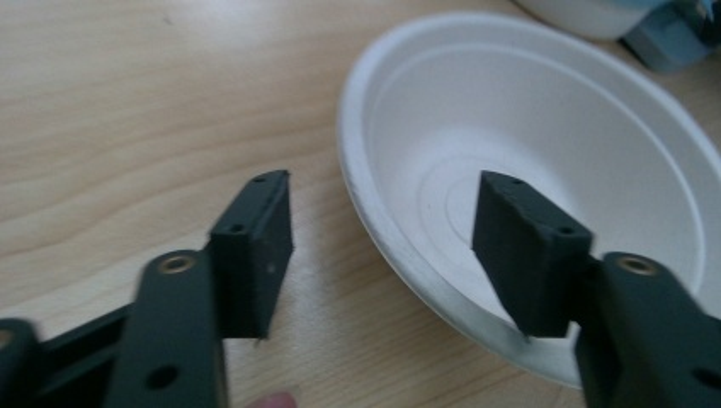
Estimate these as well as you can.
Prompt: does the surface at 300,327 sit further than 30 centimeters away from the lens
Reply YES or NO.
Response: NO.

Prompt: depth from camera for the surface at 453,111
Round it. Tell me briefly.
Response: From the lens, the surface at 453,111 is about 16 centimeters away.

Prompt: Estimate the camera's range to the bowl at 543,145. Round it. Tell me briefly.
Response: The z-distance from the camera to the bowl at 543,145 is 16 centimeters.

